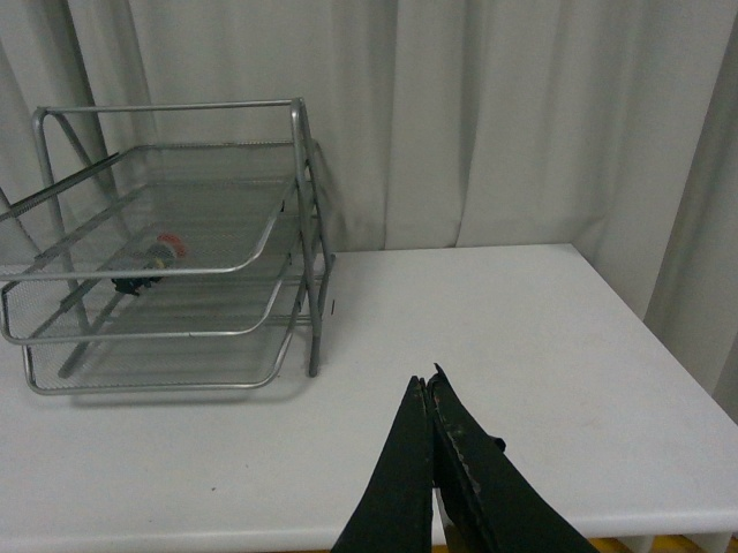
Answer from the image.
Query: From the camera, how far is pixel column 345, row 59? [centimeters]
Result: 57.5 cm
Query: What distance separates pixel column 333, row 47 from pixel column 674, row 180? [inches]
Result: 18.8 in
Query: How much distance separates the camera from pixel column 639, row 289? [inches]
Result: 26.4 in
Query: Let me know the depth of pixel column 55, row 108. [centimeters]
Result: 55.1 cm
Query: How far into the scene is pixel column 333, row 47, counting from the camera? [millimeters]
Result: 566 mm
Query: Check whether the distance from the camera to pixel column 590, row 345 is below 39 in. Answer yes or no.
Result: yes
